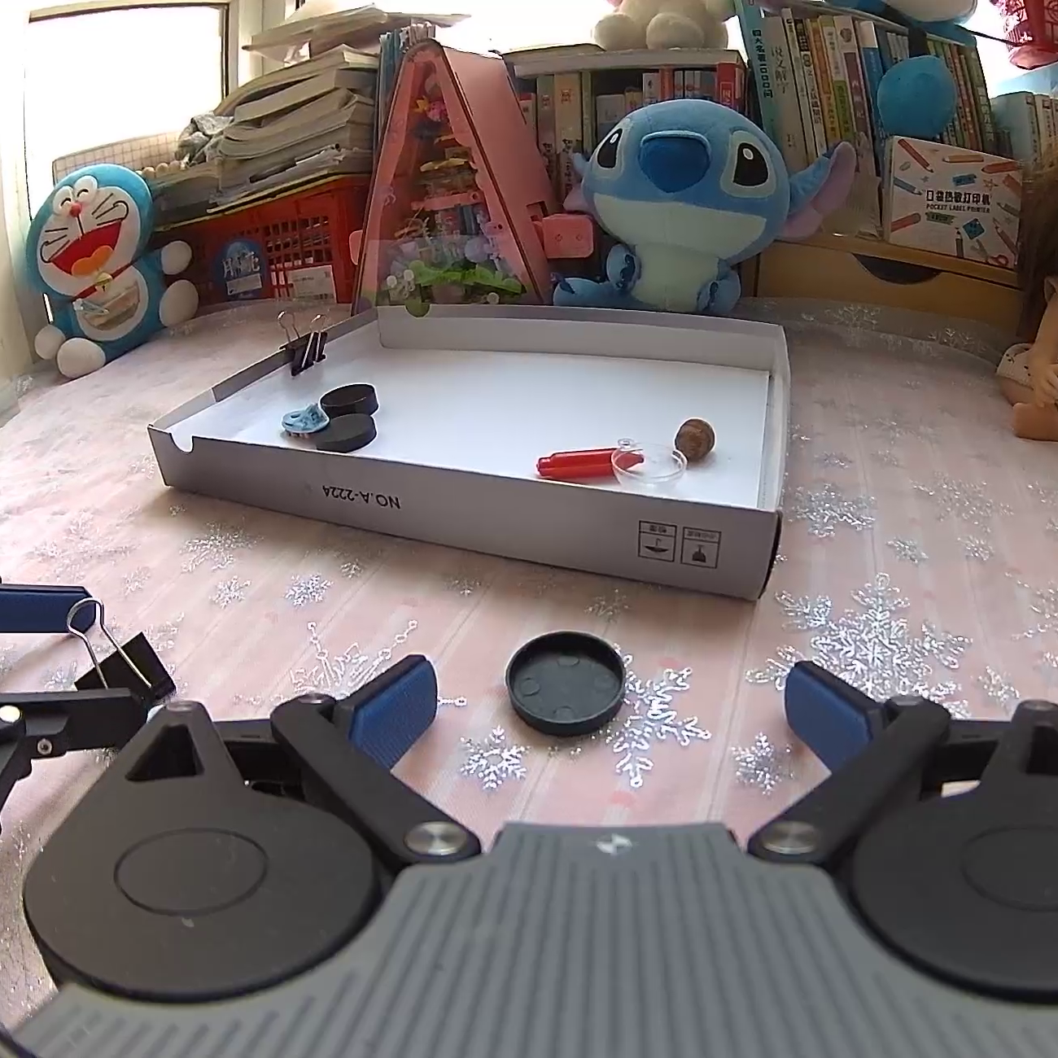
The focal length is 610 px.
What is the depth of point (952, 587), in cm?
20.6
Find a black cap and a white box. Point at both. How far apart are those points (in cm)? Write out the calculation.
Black cap: pixel (566, 682), depth ≈ 16.9 cm
White box: pixel (460, 505), depth ≈ 21.0 cm
Gap across the image ≈ 6.6 cm
Depth gap = 21.0 − 16.9 = 4.1 cm
Total distance = √(gap across the image² + depth gap²) = √(6.6² + 4.1²) = 7.8 cm
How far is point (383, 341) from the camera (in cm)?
43.4
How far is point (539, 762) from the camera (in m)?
0.150
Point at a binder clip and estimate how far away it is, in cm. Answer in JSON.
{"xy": [303, 343], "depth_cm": 35.3}
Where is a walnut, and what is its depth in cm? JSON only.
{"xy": [693, 439], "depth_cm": 27.7}
